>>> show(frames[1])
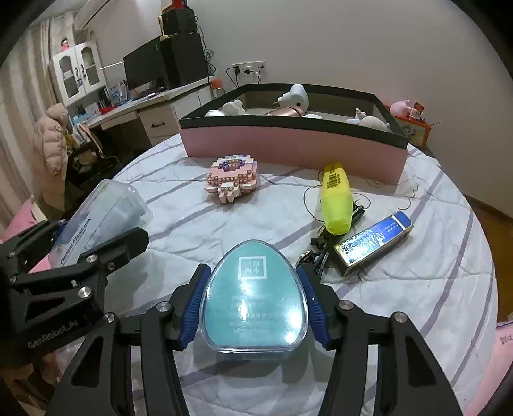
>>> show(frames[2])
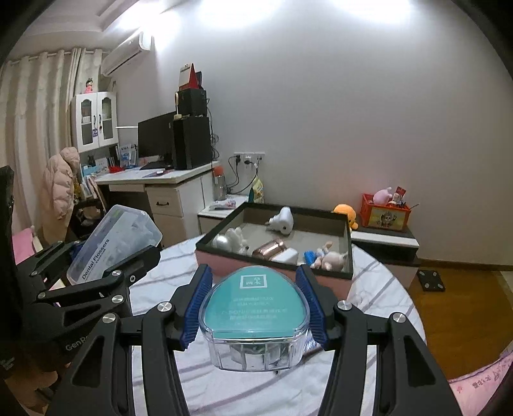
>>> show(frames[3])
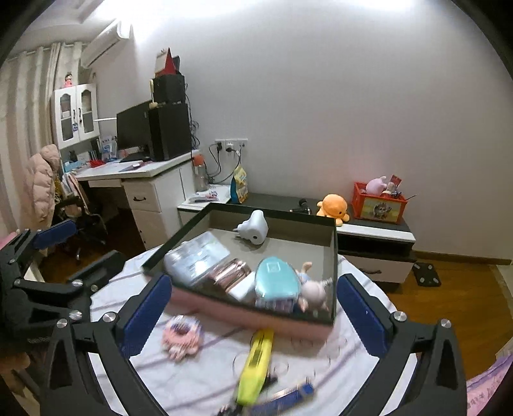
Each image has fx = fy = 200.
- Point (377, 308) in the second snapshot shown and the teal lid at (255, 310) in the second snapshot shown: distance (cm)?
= 27.8
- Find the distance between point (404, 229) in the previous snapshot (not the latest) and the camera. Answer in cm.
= 102.6
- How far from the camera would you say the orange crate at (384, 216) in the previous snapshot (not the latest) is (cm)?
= 104.1
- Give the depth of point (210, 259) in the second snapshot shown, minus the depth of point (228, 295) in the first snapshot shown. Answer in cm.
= 25.4
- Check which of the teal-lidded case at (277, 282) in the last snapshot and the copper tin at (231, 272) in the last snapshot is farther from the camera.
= copper tin
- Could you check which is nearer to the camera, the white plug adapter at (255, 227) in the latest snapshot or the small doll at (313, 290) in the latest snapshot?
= small doll
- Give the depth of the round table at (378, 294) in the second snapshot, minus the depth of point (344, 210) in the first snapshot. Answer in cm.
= 14.6
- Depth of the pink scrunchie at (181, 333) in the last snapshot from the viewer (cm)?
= 20.8
